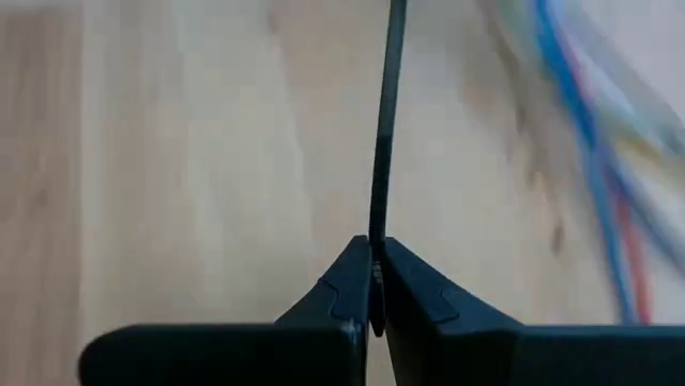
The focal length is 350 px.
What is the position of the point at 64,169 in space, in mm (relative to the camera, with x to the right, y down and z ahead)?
(-114, -10, 140)

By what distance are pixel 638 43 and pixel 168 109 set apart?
0.649 feet

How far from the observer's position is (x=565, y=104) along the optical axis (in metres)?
0.14

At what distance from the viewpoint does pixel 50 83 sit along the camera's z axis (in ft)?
0.49

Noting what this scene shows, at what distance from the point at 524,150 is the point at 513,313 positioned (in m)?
0.06

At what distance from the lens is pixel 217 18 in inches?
6.05

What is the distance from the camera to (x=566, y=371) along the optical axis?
0.04 m

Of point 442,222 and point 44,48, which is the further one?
point 44,48

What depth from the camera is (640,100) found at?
138 millimetres

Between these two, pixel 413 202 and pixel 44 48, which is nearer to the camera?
pixel 413 202

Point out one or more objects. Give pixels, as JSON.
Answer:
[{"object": "strip", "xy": [387, 97]}]

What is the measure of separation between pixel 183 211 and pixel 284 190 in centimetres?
4.0

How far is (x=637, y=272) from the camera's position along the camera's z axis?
124 mm

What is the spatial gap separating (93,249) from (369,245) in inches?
4.33

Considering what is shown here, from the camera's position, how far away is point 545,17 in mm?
147

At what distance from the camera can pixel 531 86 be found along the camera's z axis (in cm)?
14.1

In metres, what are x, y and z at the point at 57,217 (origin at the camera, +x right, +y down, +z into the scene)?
(-0.113, 0.009, 0.136)
